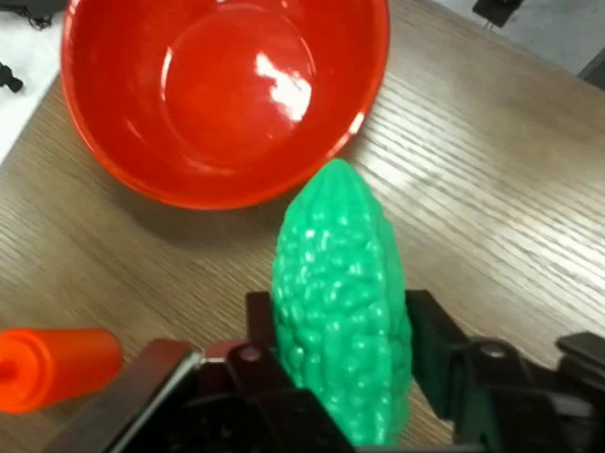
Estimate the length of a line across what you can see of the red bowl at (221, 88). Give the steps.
Real size ~ 15.0 cm
Edge pixels: (68, 104), (370, 104)
Apparent size = 370 - 68 = 302 px
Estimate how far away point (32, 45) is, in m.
1.111
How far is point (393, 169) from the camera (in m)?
0.300
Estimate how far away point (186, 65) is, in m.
0.322
